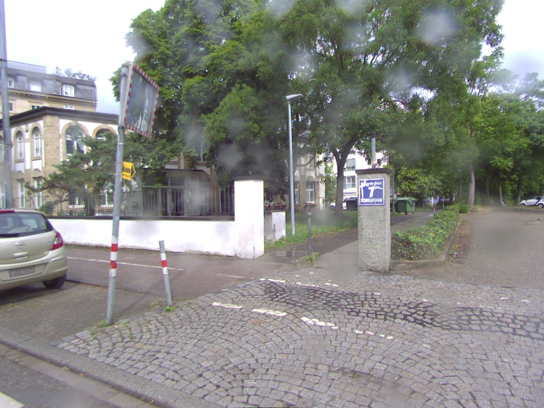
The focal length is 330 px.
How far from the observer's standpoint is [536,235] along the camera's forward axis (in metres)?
11.4

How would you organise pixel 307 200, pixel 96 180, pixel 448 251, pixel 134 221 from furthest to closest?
pixel 307 200 > pixel 96 180 > pixel 134 221 > pixel 448 251

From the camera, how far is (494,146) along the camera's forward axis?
91.7 feet

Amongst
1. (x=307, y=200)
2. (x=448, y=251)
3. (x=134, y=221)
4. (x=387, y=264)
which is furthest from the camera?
(x=307, y=200)

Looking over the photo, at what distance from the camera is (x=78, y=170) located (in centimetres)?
1831

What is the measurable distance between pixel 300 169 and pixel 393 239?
28.7m

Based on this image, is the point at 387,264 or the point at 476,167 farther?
the point at 476,167

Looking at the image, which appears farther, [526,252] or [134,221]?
[134,221]

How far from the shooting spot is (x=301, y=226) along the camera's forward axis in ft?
41.5

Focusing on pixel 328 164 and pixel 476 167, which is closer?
pixel 476 167

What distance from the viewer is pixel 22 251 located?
208 inches

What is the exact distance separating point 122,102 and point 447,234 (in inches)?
379

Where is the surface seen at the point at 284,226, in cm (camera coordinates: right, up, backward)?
(46, -79, -1218)

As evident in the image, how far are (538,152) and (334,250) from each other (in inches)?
1519

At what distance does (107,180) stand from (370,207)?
16.9 meters

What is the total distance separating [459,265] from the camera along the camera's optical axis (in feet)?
21.1

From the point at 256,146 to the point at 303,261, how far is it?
1025 centimetres

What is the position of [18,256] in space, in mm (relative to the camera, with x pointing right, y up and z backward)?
(-3988, -789, -5267)

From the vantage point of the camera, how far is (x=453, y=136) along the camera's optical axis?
14.6 metres

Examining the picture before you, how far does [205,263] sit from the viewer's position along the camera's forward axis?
8.64 metres

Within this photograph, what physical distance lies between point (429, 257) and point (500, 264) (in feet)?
4.37

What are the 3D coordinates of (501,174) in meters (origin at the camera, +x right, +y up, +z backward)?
(28.17, 3.52, -41.09)

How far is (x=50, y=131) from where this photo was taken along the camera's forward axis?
2338cm
